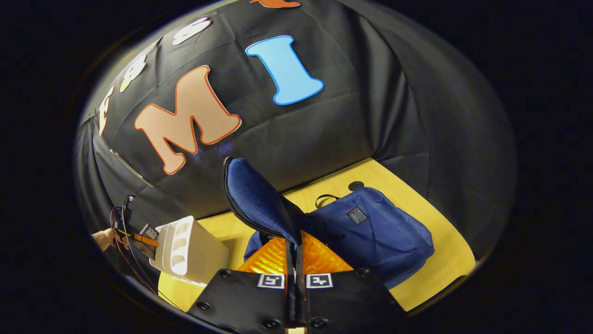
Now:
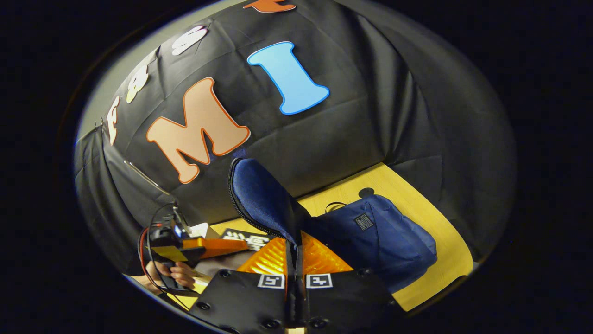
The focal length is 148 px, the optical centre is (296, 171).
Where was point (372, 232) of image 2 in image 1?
[366, 225]
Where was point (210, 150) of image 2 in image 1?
[198, 139]
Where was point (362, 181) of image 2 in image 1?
[351, 175]
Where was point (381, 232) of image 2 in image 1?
[375, 225]
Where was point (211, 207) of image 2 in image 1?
[196, 201]
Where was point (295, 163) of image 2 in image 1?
[284, 155]
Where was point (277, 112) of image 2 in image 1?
[270, 102]
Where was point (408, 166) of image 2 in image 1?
[397, 162]
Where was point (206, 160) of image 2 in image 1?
[194, 149]
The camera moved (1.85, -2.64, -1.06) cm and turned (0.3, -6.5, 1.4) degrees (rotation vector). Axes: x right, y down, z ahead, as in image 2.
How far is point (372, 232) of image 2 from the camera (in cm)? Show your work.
Match in image 1: (366, 225)
Lens distortion: too large to triangulate
Depth by eye ≈ 28.9 cm
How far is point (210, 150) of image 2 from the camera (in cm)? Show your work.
Match in image 1: (198, 139)
Lens distortion: too large to triangulate
Depth by eye ≈ 41.9 cm
